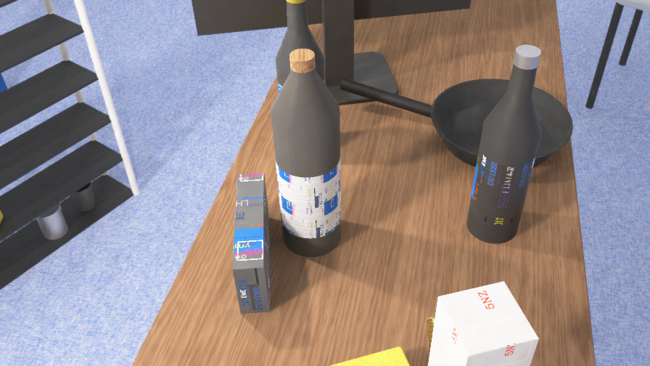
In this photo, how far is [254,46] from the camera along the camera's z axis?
289.1cm

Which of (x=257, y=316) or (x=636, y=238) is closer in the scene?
(x=257, y=316)

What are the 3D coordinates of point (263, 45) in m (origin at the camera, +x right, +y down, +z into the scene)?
(-0.276, -0.620, 2.899)

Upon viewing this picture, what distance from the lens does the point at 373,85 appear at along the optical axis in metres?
1.26

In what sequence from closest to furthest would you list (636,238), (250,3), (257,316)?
(257,316) < (250,3) < (636,238)

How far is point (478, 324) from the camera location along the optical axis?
1.956 feet

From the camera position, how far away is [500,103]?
833 mm

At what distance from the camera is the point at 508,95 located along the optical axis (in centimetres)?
81.8

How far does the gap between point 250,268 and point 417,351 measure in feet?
0.78

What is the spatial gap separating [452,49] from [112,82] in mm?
1773

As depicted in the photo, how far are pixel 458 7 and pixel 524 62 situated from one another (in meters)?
0.48

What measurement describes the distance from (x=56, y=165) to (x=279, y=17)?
1.19 meters

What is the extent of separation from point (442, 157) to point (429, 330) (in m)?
0.38

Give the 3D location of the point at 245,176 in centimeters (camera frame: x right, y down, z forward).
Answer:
(-11.6, -1.0, 93.9)

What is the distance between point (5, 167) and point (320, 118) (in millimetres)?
1356

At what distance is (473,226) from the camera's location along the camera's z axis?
955 mm

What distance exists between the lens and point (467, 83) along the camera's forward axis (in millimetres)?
1195

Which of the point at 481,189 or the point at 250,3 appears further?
the point at 250,3

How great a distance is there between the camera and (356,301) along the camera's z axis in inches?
34.63

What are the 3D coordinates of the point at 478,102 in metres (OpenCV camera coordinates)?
(0.288, -0.152, 1.206)

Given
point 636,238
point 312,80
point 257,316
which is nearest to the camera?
point 312,80

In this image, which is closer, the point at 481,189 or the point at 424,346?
the point at 424,346

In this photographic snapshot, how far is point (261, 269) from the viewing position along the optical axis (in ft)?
2.66
